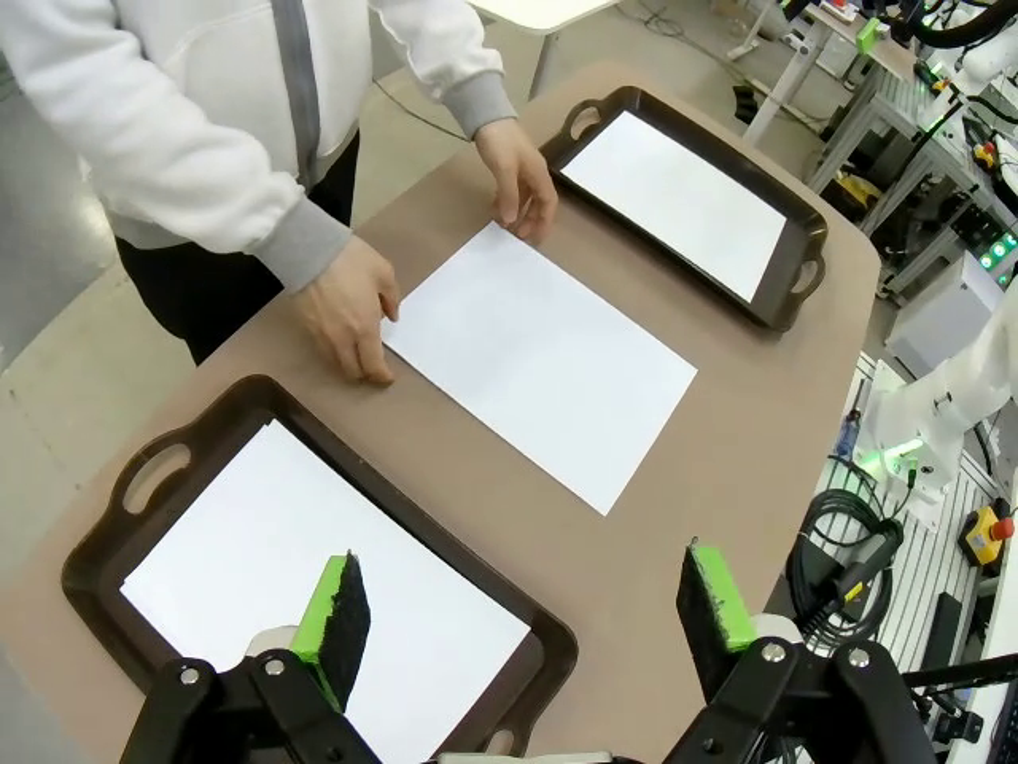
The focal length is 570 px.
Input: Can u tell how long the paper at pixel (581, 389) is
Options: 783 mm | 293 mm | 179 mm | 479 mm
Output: 293 mm
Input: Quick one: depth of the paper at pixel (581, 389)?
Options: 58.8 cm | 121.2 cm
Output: 58.8 cm
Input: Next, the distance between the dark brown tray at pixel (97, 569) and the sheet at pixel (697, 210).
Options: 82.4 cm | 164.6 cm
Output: 82.4 cm
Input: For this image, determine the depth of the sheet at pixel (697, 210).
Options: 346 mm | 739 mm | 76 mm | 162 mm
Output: 739 mm
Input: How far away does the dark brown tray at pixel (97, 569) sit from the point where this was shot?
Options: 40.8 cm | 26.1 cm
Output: 40.8 cm
